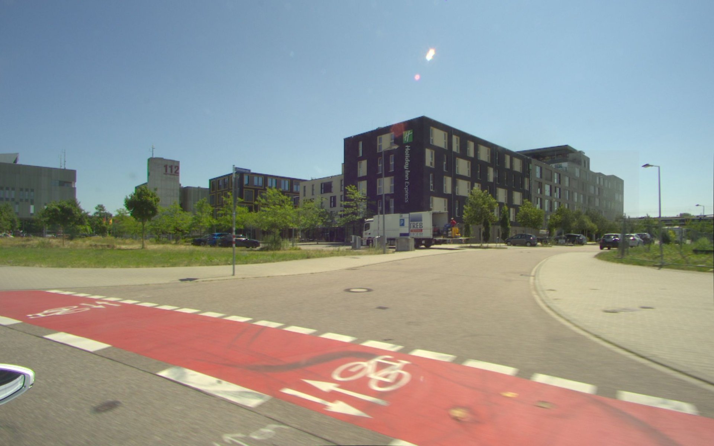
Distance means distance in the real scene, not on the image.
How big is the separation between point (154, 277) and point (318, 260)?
30.5 feet

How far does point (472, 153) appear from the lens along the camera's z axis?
56.3m

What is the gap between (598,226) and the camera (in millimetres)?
73413

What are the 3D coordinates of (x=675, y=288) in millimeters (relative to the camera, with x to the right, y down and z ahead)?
(8913, 1593, 10219)

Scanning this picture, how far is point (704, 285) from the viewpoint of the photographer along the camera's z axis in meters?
10.6

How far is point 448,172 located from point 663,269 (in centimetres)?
3812

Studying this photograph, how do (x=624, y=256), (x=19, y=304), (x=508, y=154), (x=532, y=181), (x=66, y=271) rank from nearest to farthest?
(x=19, y=304) → (x=66, y=271) → (x=624, y=256) → (x=508, y=154) → (x=532, y=181)

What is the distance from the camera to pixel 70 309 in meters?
7.28

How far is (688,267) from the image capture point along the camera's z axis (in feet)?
47.0

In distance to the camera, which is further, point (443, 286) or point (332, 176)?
point (332, 176)

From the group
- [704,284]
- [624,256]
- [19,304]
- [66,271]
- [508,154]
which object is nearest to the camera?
[19,304]

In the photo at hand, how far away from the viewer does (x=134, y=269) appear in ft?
48.0

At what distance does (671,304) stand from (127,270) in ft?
55.3

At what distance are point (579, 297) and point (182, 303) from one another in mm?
9362

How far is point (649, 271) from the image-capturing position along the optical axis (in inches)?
563

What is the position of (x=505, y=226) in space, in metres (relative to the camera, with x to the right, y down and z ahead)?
(23.37, -0.45, 57.41)

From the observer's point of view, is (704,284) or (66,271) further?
(66,271)

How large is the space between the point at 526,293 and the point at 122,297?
10.3 metres

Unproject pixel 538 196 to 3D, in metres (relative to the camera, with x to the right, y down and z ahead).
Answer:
(36.88, -6.64, 74.47)

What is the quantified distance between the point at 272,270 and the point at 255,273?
116 cm

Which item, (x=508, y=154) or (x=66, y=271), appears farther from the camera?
(x=508, y=154)

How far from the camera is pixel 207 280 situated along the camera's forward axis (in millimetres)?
11730

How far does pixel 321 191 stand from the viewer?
79.0 meters
